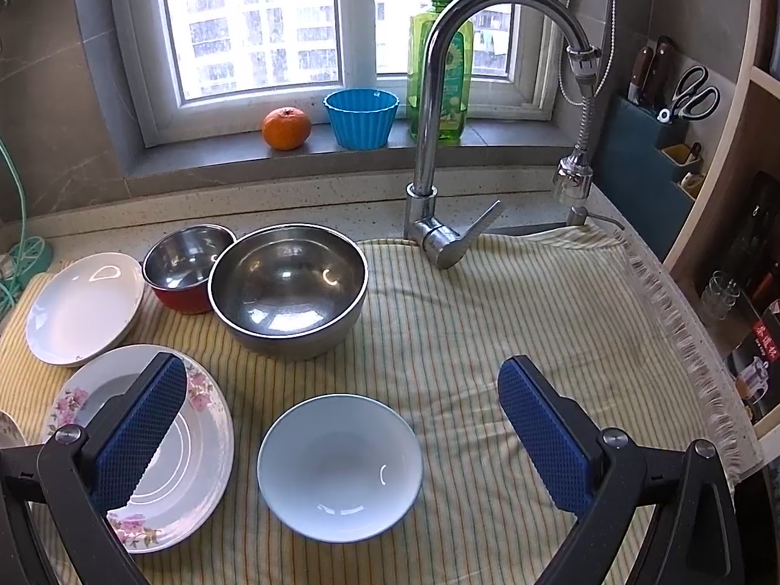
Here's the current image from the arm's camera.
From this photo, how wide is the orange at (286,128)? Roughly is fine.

3 in

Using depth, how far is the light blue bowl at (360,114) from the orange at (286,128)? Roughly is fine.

4 in

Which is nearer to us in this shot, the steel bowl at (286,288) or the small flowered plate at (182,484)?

the small flowered plate

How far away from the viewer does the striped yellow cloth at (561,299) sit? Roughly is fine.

15 in

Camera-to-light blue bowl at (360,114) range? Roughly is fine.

19 in

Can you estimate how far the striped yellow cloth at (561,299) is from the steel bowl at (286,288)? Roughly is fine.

12 in

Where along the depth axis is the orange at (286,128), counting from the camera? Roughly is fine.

21 in

